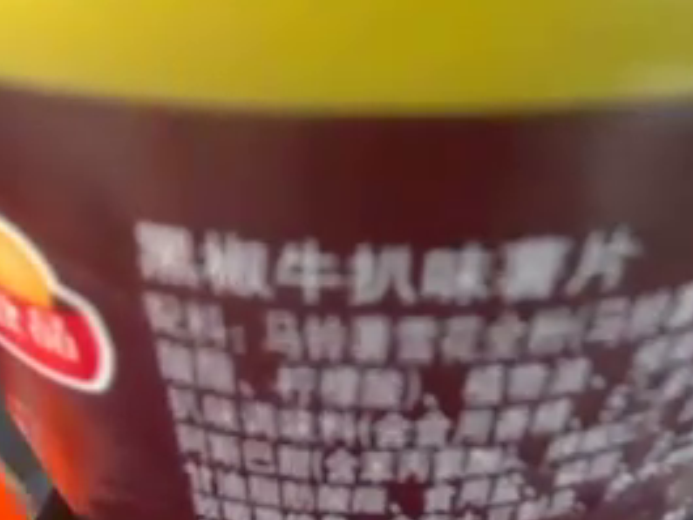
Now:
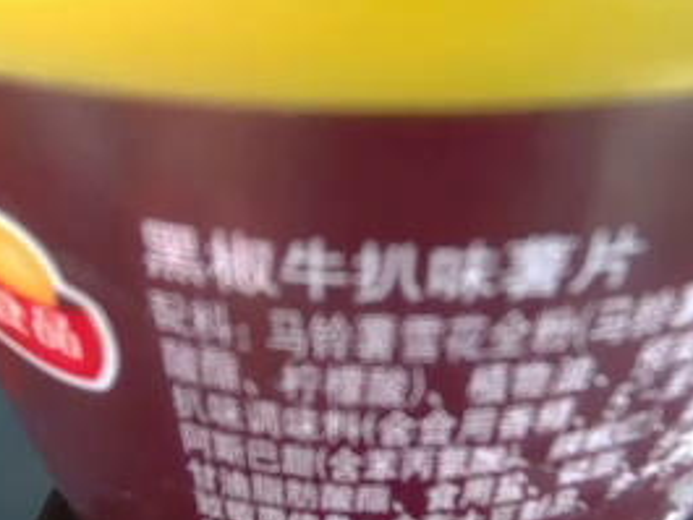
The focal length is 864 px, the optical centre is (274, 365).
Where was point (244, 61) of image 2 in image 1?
moved
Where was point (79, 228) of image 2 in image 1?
on the gripper
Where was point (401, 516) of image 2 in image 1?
on the gripper
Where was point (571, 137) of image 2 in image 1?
on the gripper
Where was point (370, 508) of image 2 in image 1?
on the gripper
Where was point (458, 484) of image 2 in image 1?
on the gripper
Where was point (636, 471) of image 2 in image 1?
on the gripper
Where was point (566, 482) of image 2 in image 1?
on the gripper
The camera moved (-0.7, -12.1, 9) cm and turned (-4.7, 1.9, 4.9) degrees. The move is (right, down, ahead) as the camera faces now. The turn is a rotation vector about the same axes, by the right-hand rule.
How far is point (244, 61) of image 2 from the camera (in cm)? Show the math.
In image 1: it moved, so can't triangulate
Estimated depth: about 2.9 cm
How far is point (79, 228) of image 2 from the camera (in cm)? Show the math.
In image 1: it moves with the camera, so can't triangulate
Estimated depth: about 3.6 cm
